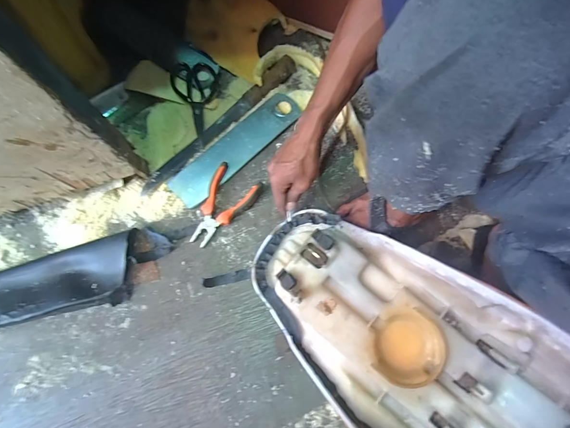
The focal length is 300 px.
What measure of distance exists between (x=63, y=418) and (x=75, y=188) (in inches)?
13.96

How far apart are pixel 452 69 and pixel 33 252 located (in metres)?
0.660

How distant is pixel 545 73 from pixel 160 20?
0.744m

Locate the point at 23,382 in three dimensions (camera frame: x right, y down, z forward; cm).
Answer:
(-40.4, 26.1, 45.2)

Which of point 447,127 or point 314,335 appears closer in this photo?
point 447,127

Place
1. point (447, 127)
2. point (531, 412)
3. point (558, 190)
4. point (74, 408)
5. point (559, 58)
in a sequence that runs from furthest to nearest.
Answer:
point (74, 408), point (531, 412), point (558, 190), point (447, 127), point (559, 58)

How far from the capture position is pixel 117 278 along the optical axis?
1.584 feet

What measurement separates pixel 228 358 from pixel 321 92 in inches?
16.61

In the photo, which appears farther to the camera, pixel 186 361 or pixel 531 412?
pixel 186 361

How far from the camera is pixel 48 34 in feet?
1.687

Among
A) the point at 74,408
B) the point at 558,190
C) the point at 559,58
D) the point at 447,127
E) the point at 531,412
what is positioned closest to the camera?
the point at 559,58

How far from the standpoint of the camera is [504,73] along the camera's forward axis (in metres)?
0.141

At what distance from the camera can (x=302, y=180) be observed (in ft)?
1.489

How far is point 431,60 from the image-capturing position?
0.157 metres

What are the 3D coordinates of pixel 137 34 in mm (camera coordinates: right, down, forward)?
(-313, -380, 620)

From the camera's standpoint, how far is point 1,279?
0.471m

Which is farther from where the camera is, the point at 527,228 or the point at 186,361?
the point at 186,361

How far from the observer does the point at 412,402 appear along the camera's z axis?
1.350ft

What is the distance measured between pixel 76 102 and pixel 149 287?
0.300 meters

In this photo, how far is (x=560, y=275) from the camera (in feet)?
1.033

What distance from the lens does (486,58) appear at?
5.53 inches

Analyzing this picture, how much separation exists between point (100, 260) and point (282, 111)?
43.8 centimetres

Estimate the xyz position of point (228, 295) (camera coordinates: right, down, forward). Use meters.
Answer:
(-0.096, 0.137, 0.502)
